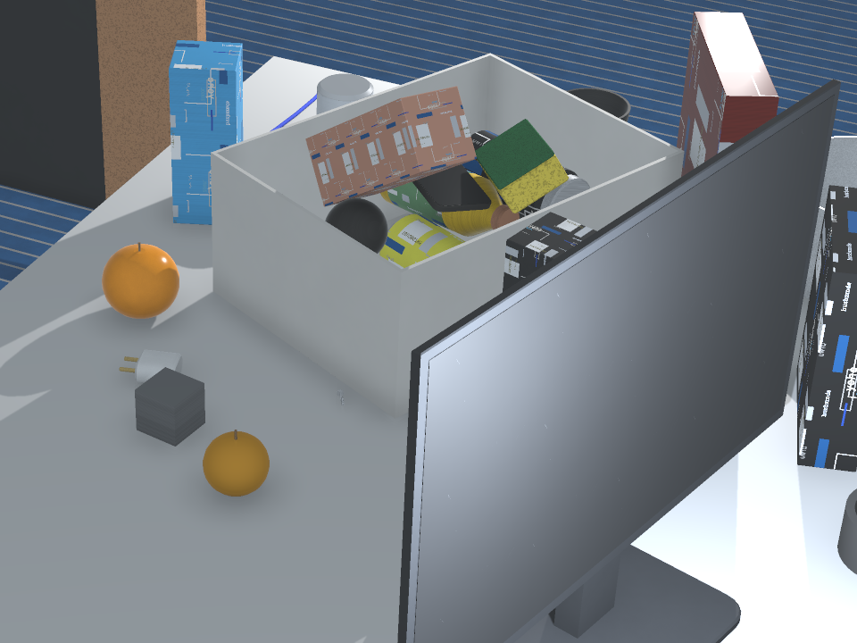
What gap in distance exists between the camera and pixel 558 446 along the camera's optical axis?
1493mm

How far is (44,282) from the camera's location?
84.27 inches

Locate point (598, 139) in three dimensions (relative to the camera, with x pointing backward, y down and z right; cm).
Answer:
(-218.5, -20.1, 18.8)

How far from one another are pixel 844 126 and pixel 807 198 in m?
2.79

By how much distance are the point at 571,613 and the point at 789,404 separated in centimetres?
44.5

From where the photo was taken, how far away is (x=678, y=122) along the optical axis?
4.37 m

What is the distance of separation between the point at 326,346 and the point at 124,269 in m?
0.23

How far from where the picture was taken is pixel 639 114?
4394mm

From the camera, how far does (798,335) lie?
2119 millimetres

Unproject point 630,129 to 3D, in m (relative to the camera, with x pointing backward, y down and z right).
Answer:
(-2.141, -0.208, 0.219)

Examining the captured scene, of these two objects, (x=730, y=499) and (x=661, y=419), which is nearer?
(x=661, y=419)

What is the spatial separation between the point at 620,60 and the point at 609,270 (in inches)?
127.74

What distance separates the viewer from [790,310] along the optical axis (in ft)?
5.77

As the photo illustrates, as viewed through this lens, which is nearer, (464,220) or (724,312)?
(724,312)

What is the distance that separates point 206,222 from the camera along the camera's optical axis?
2.26 metres

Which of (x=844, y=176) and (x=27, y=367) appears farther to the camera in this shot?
(x=844, y=176)

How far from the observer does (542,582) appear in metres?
1.56
